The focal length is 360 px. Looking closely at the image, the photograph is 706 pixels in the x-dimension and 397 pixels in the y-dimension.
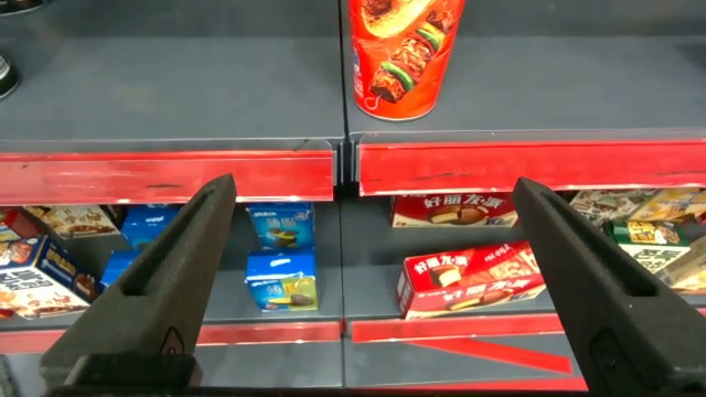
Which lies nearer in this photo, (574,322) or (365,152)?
(574,322)

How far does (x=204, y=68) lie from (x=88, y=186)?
131mm

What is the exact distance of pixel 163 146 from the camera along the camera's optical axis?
10.25 inches

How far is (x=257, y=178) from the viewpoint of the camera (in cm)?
26.6

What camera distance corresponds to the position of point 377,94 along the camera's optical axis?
254mm

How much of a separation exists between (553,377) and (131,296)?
996mm

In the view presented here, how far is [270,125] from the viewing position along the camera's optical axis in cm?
26.8

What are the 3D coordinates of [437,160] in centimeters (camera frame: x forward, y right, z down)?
(26.3, 6.3, -2.8)

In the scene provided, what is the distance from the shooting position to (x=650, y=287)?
7.8 cm

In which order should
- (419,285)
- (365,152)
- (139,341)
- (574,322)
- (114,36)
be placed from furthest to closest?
(419,285), (114,36), (365,152), (574,322), (139,341)

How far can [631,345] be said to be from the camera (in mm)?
70

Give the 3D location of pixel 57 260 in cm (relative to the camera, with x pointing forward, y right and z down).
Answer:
(49.5, -40.5, 8.5)

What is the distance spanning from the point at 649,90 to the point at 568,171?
0.343ft

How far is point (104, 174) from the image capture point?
0.26 meters

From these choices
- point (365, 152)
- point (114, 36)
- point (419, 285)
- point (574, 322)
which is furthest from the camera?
point (419, 285)

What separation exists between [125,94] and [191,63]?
0.06 metres

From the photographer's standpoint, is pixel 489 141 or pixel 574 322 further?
pixel 489 141

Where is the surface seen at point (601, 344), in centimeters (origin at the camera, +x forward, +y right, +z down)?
(7.9, 5.5, 3.2)

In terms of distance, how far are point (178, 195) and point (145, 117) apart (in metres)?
0.07

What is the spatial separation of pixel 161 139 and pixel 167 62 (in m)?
0.10

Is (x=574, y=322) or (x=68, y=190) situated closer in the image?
(x=574, y=322)

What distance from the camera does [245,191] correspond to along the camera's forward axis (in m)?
0.27

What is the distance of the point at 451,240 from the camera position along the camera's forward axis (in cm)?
65.3
